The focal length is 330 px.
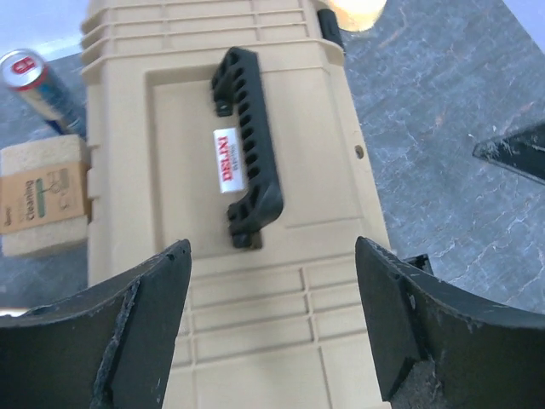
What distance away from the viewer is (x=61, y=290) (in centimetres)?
43.2

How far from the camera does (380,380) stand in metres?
0.116

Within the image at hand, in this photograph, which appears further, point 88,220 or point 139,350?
point 88,220

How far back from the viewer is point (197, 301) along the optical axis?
237 mm

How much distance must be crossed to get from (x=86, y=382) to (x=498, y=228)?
22.62 inches

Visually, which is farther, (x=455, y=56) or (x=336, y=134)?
(x=455, y=56)

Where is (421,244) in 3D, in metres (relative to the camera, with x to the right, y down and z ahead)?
(0.210, 0.057, 0.487)

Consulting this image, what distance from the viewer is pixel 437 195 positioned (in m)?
0.511

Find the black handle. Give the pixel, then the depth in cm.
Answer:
(246, 157), 22.9 cm

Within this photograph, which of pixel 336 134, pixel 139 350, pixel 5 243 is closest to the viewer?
pixel 139 350

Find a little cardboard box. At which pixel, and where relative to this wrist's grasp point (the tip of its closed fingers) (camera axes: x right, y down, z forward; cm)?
[44,208], offset (-28.7, -1.6, 26.0)

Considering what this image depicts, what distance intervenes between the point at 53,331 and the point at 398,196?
50.2 cm

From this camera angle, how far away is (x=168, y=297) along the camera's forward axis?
0.117m

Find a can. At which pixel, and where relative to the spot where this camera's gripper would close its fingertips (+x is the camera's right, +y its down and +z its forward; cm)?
(38, 90), offset (-26.6, -14.8, 22.1)

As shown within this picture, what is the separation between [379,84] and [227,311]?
478 millimetres

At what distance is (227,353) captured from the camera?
0.232 metres

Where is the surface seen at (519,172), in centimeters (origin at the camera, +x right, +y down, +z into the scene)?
(20.6, -2.8, 28.1)

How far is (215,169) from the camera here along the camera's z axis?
26.7 cm

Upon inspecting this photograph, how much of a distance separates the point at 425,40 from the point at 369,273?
0.618 meters

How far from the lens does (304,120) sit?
28.3 centimetres
